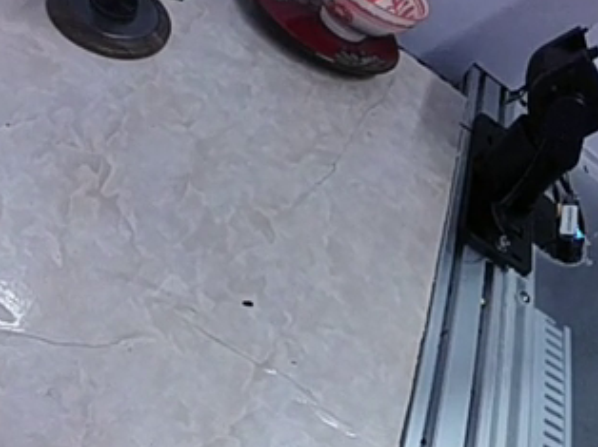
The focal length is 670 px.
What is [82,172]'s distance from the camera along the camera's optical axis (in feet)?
1.181

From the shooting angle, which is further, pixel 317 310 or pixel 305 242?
pixel 305 242

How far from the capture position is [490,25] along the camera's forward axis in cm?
70.5

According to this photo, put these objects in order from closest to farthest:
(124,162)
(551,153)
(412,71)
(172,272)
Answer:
(172,272) < (124,162) < (551,153) < (412,71)

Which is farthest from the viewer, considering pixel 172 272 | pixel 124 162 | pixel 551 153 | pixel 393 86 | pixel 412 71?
pixel 412 71

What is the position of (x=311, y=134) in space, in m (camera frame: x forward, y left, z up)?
(0.490, -0.009, 0.065)

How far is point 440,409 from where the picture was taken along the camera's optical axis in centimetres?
38.3

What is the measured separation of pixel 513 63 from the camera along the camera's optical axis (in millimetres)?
726

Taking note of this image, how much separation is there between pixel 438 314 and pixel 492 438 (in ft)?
0.301

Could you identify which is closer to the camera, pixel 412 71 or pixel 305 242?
pixel 305 242

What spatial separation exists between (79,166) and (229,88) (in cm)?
14.9

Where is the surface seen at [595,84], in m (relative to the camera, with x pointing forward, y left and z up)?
(0.462, -0.220, 0.104)

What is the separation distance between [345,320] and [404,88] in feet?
0.978

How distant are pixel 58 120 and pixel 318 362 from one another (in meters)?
0.202

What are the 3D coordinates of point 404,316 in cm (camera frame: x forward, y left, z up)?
(41.9, -6.6, -5.9)

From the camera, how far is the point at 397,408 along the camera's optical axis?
367 millimetres

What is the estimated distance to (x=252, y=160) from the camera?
1.439 ft

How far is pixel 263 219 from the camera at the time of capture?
40.9 centimetres

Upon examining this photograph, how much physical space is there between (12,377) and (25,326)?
27 mm

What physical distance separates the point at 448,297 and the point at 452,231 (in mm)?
69

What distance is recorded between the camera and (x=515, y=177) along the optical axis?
1.732ft

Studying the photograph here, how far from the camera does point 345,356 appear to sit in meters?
0.374

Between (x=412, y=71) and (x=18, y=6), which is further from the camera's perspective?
(x=412, y=71)
